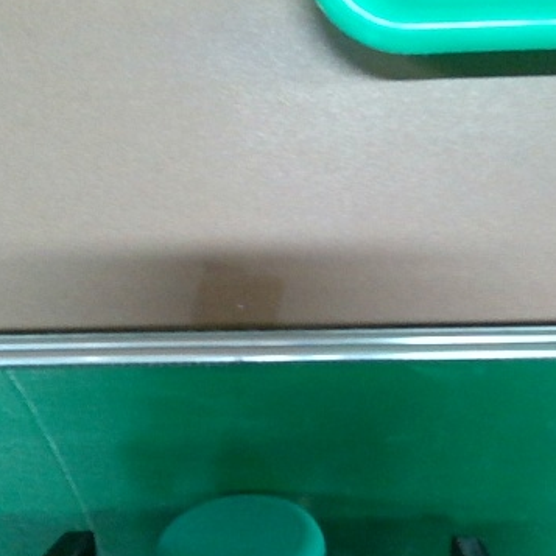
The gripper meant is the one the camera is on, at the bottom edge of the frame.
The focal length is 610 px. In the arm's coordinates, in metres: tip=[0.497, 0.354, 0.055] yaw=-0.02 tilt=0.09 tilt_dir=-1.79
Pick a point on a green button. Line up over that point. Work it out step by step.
Green button: at (240, 555)
Spot straight below the gripper: (278, 552)
Error right in the image: about -0.007 m
Error up in the image: about 0.014 m
Image right, in the arm's axes = (cos(yaw), sin(yaw)) = (cos(-0.02), sin(-0.02)) = (1.000, -0.020)
Image up, in the arm's axes = (-sin(yaw), cos(yaw)) = (0.020, 1.000)
Move = error right * image right + error up * image up = -0.007 * (1.000, -0.020) + 0.014 * (0.020, 1.000) = (-0.007, 0.014) m
Target = tip + move = (0.497, 0.354) + (-0.007, 0.014) = (0.490, 0.368) m
Length of the move = sqrt((-0.007)^2 + 0.014^2) = 0.016 m
Lined up before the move (within 0.02 m)? 0.016 < 0.02, so yes
